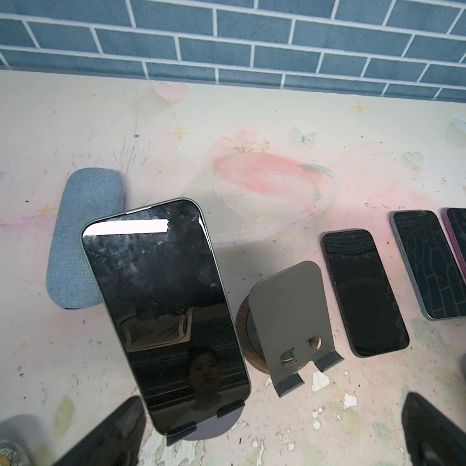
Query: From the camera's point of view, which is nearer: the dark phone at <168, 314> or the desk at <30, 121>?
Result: The dark phone
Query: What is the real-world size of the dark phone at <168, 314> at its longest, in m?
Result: 0.143 m
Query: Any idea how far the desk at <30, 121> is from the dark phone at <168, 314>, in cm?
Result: 40.1 cm
